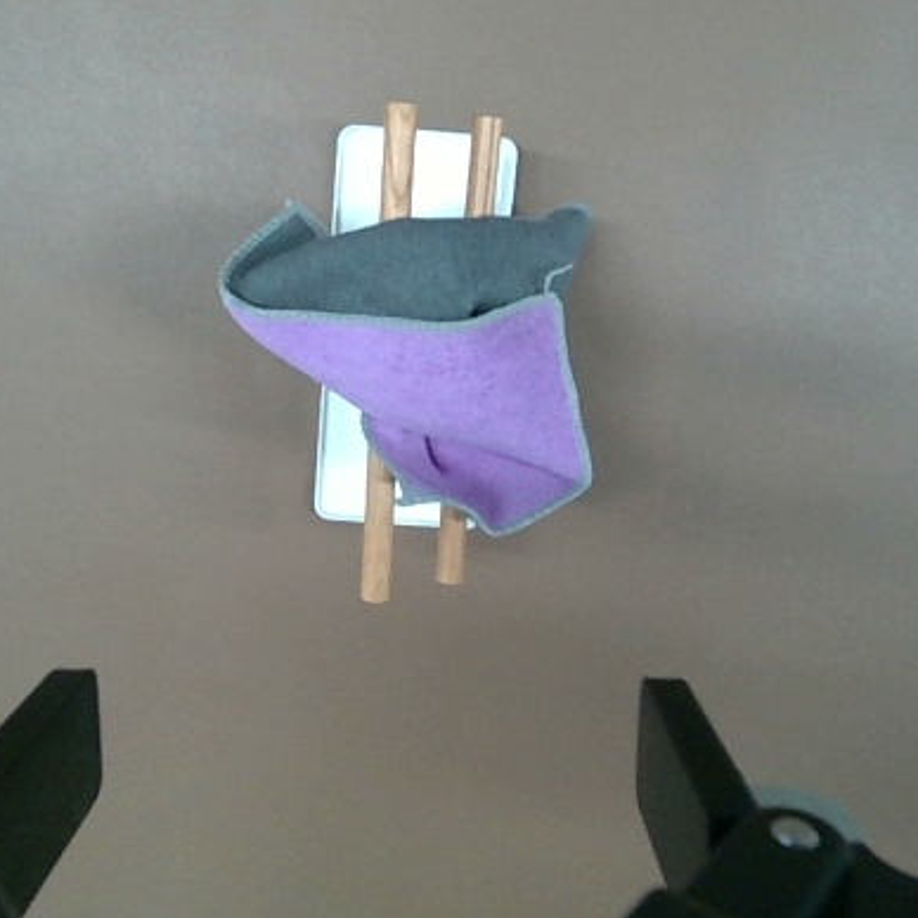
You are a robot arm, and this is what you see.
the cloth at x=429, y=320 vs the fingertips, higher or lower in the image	Higher
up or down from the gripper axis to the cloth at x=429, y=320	Up
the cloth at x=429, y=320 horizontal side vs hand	Right
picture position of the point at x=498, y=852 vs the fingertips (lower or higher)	Lower
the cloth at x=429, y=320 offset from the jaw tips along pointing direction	25.0 centimeters
